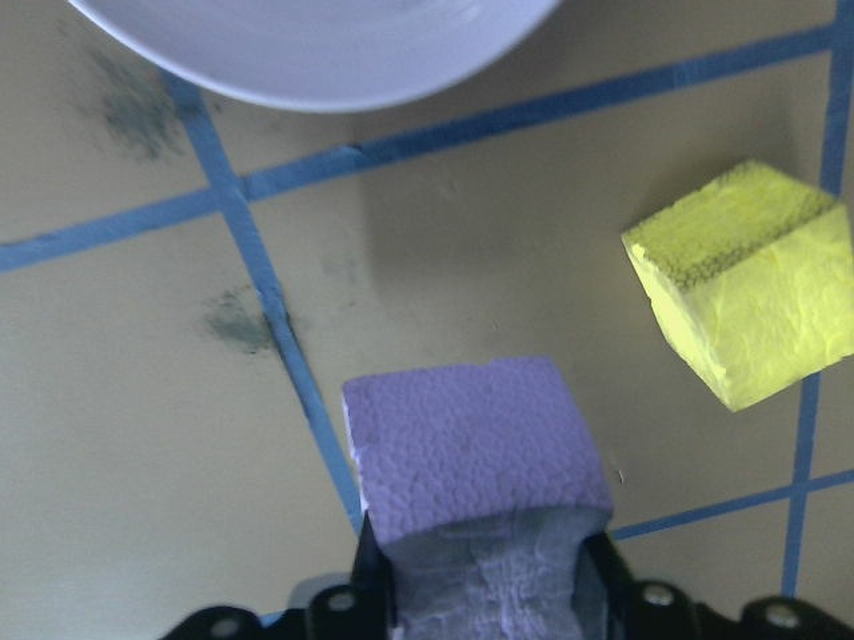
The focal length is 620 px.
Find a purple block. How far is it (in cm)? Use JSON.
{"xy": [458, 443], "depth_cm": 14.5}
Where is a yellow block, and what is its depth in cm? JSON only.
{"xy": [745, 266], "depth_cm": 20.6}
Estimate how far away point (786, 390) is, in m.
0.311
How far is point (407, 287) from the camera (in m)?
0.261
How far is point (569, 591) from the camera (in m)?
0.141
